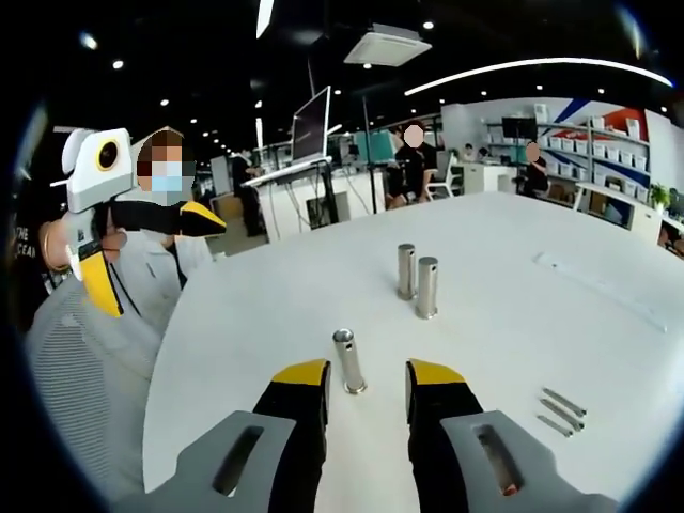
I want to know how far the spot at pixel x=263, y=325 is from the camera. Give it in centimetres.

24.8 cm from the camera.

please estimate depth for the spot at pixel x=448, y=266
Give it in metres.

The camera is 0.321 m from the spot at pixel x=448, y=266.

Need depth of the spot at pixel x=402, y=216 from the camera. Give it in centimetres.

About 59.1 cm.

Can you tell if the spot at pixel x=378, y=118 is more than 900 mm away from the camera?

yes

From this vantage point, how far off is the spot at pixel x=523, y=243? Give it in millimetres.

It's about 360 mm away.

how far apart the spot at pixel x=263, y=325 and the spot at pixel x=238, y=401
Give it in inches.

It's about 4.3 in.

